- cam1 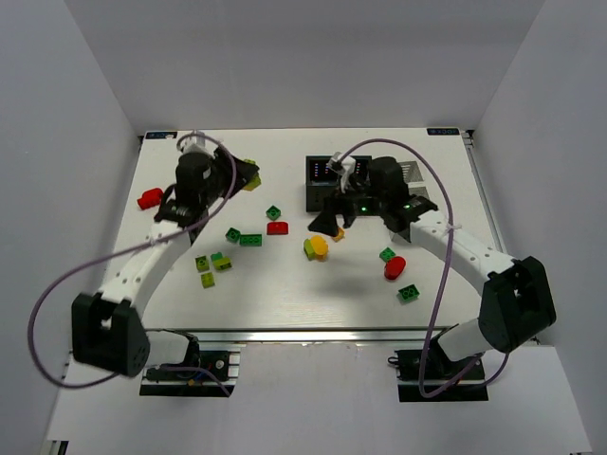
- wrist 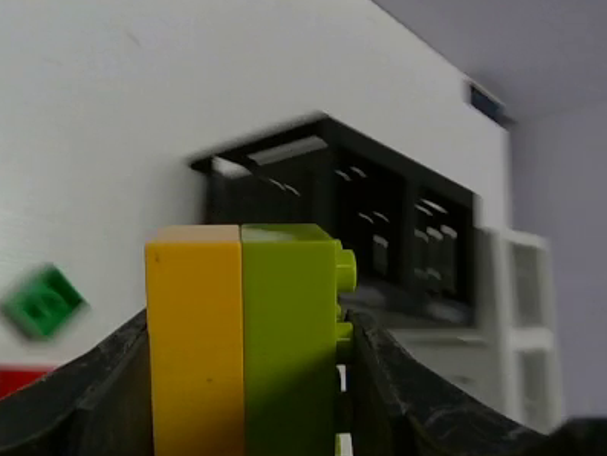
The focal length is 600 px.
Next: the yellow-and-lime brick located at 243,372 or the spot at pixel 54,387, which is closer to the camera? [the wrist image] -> The spot at pixel 54,387 is closer to the camera.
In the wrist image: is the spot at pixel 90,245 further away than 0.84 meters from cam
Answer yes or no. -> No
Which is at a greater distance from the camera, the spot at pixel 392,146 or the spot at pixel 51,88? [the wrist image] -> It would be the spot at pixel 392,146.
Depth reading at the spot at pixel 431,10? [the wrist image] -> About 0.672 meters.
